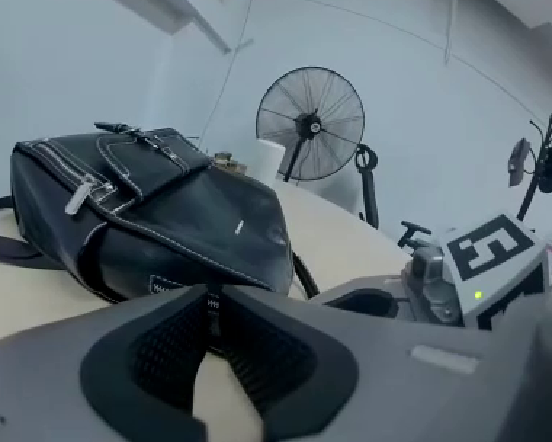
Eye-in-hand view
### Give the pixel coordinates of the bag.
[166, 217]

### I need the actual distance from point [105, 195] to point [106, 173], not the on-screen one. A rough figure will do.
approximately 3 centimeters

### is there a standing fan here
yes

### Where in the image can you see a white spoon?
not in view

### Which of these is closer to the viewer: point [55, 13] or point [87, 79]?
point [55, 13]

